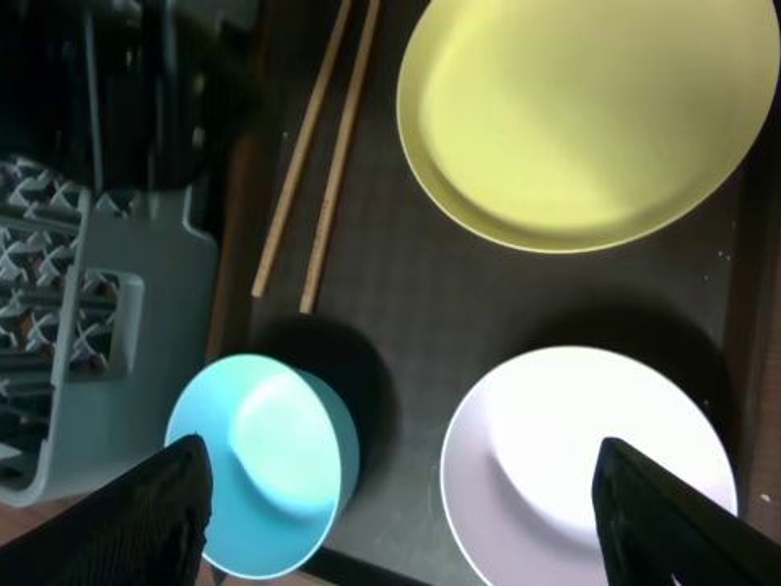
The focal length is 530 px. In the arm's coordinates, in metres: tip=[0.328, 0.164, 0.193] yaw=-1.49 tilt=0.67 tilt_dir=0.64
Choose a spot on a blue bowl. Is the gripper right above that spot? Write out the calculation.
Blue bowl: at (272, 464)
Where the gripper would land: (542, 404)
Gap right in the image ≈ -0.166 m
Gap up in the image ≈ -0.045 m
Image right, in the arm's axes = (cos(yaw), sin(yaw)) = (cos(-1.49), sin(-1.49)) = (0.081, -0.997)
Image up, in the arm's axes = (-sin(yaw), cos(yaw)) = (0.997, 0.081)
Move = gap right × image right + gap up × image up = -0.166 × (0.081, -0.997) + (-0.045) × (0.997, 0.081) = (-0.058, 0.162) m
Target = tip + move = (0.328, 0.164) + (-0.058, 0.162) = (0.270, 0.326) m
Distance to move = √((-0.058)² + 0.162²) = 0.172 m
Lined up (within 0.02 m)? 0.172 ≥ 0.02, so no
